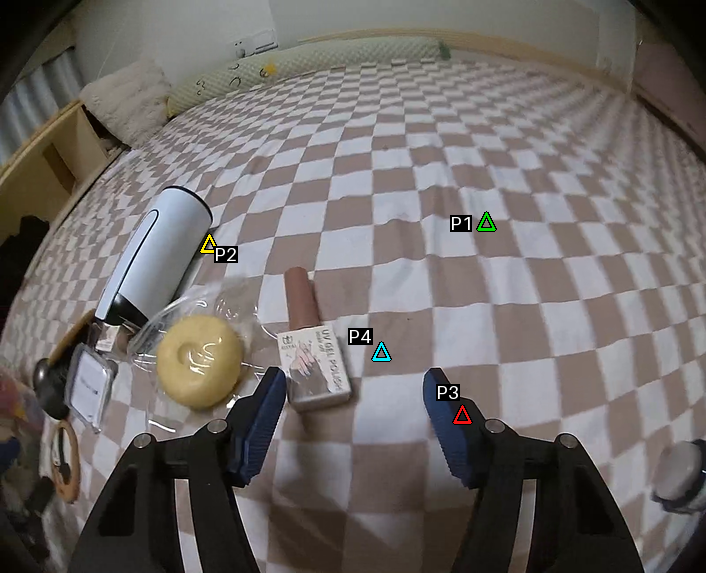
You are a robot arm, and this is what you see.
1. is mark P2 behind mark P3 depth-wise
Yes
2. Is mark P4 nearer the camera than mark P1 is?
Yes
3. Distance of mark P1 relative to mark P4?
Approx. 0.123 m
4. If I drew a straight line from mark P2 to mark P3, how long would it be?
Approx. 0.242 m
